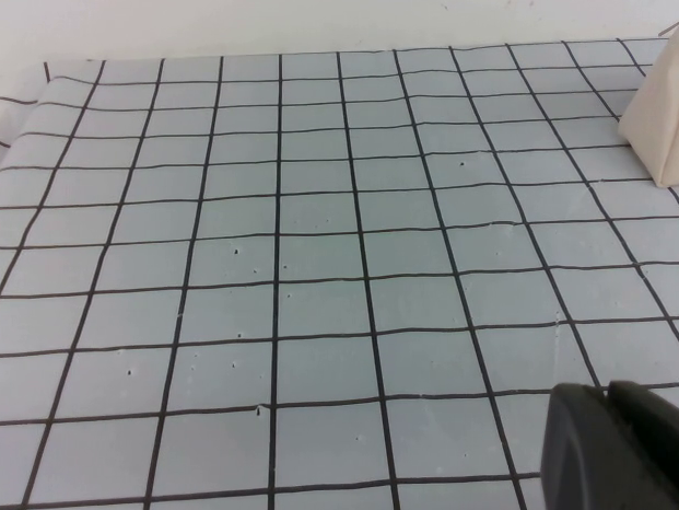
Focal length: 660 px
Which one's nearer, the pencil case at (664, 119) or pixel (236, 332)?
pixel (236, 332)
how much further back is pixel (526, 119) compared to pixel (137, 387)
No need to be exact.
0.18 meters
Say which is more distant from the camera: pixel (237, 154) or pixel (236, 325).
pixel (237, 154)
